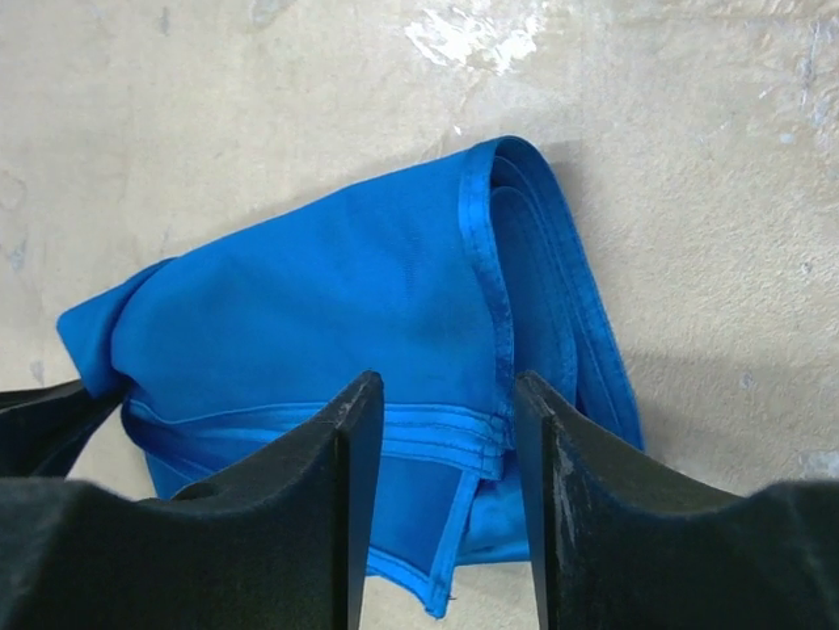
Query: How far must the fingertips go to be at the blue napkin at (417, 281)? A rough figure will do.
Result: around 3 centimeters
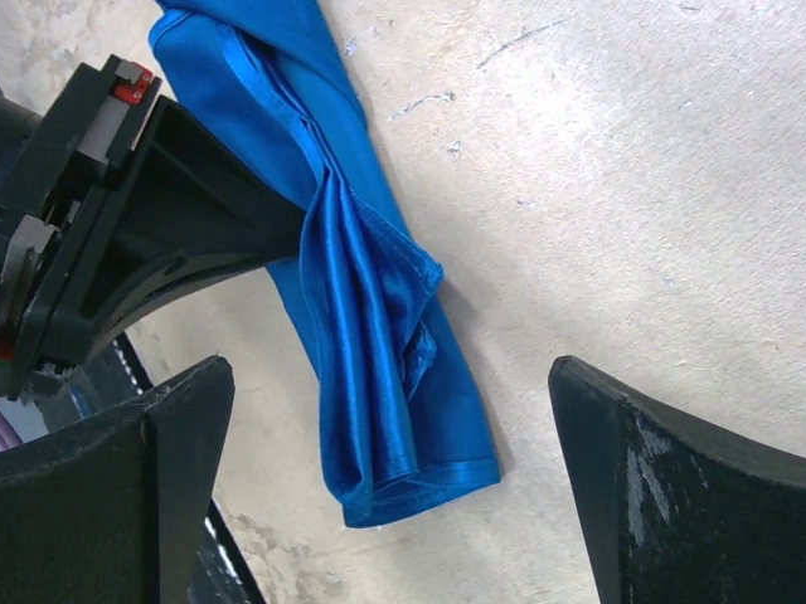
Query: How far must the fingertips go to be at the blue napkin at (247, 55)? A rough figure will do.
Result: around 16 centimeters
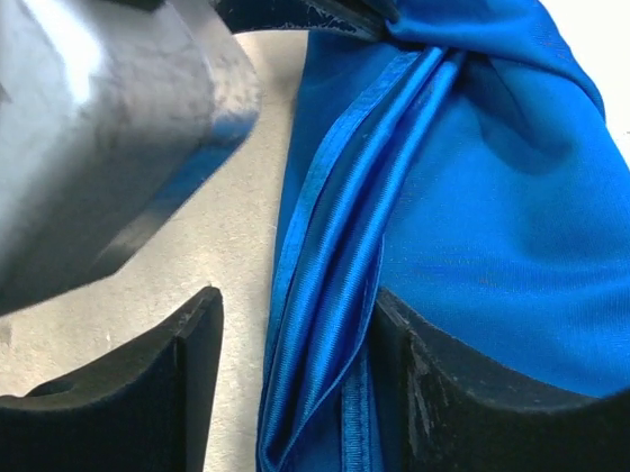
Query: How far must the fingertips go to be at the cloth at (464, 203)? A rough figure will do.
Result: around 6 centimeters
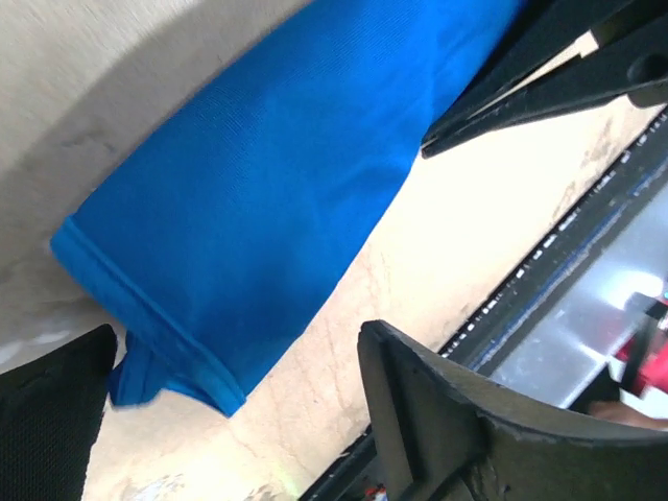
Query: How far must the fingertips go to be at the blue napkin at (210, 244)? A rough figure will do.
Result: around 3 centimeters
